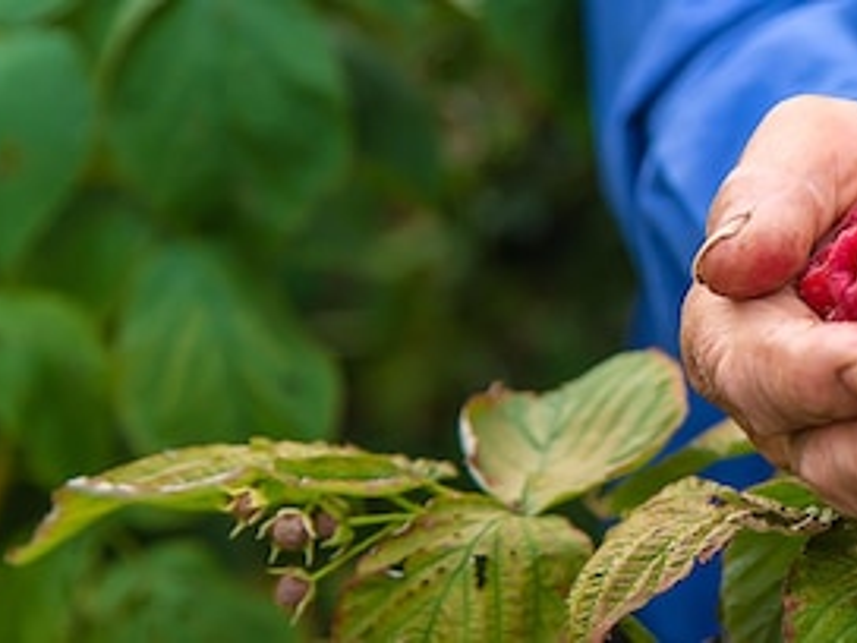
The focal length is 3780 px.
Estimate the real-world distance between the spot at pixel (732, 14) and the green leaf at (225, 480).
27.7 centimeters
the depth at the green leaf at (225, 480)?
77.8 centimeters
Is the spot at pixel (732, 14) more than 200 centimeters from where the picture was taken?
No
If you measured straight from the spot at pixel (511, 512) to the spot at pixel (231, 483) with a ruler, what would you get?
6.1 centimeters
